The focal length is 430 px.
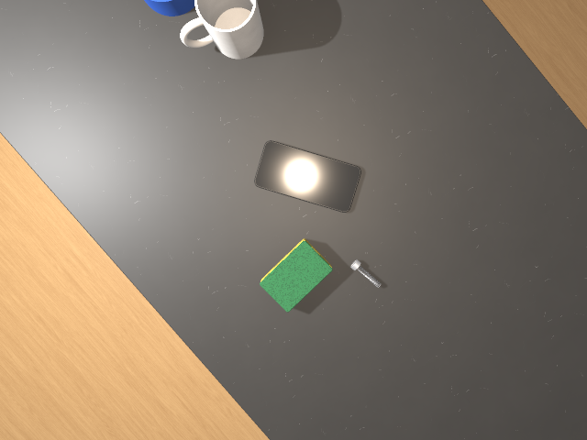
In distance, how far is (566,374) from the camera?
2.139 ft

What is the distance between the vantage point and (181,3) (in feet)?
1.95

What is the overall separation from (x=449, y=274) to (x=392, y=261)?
0.09 m

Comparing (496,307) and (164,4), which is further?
(496,307)

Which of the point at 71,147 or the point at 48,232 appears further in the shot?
the point at 48,232

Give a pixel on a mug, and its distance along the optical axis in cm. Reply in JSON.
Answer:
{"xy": [227, 18], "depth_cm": 62.2}

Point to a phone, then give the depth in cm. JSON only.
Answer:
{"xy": [307, 176], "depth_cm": 63.1}

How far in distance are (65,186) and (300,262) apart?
37.4cm

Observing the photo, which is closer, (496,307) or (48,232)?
(496,307)

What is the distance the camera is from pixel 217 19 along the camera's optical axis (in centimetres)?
62.3

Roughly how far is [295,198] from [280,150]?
0.07m

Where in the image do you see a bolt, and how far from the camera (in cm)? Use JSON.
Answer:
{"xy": [364, 272], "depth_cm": 63.6}

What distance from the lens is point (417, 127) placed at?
0.63m

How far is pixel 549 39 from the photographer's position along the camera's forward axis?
1332 millimetres

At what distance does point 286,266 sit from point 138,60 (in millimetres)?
375

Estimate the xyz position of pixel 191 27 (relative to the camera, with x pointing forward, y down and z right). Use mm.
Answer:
(539, -242, -129)

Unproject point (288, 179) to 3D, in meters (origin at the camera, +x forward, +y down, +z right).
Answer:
(0.632, -0.060, -0.007)

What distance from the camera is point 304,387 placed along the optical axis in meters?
0.66

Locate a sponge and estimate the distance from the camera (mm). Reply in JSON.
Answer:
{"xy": [295, 275], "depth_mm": 617}

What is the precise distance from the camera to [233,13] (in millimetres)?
622

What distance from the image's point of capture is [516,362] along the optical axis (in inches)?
25.68
